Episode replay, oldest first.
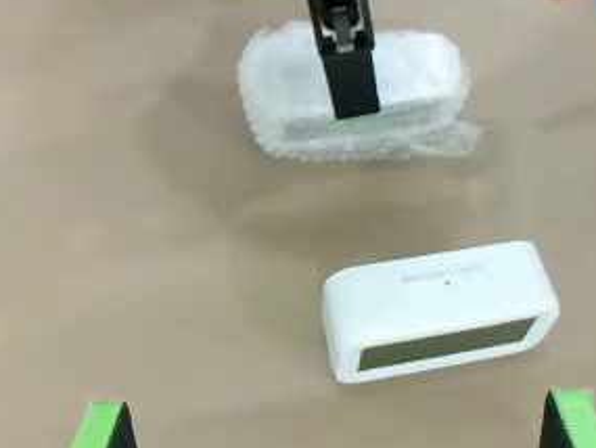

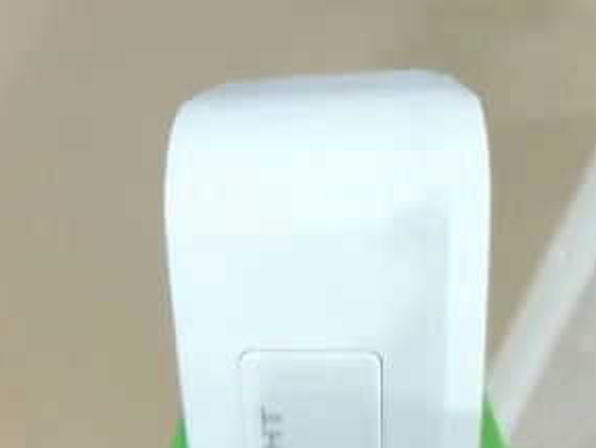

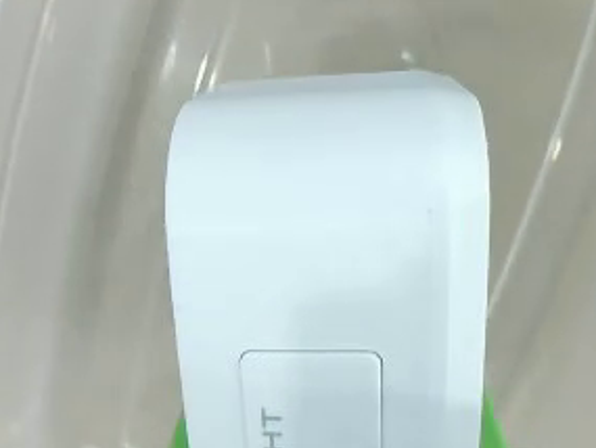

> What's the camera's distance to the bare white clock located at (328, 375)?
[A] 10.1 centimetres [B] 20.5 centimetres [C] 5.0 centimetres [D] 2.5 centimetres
A
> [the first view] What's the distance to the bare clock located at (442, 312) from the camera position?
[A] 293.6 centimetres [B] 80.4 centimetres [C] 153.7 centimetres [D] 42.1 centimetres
D
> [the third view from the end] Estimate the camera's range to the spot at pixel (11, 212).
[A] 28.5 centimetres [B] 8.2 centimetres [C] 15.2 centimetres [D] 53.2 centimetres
D
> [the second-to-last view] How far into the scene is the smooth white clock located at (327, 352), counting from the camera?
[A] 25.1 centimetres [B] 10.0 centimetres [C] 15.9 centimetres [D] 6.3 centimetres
B
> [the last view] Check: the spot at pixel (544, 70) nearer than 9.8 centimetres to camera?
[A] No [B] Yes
A
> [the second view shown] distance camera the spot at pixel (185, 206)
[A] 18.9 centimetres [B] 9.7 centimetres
B
